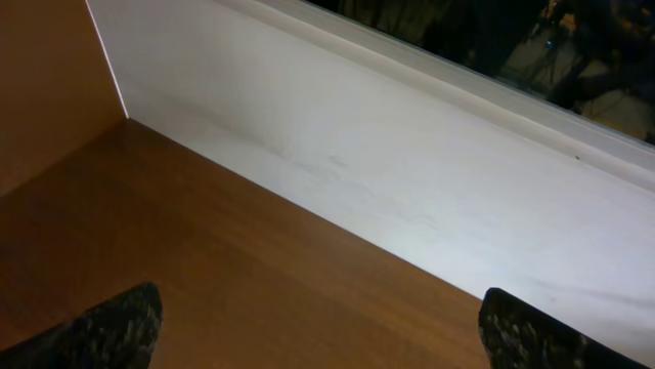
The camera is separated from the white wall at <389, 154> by 21in.
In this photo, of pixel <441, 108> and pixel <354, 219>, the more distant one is pixel <354, 219>.
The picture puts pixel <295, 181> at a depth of 27in.
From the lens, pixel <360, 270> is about 26in away.
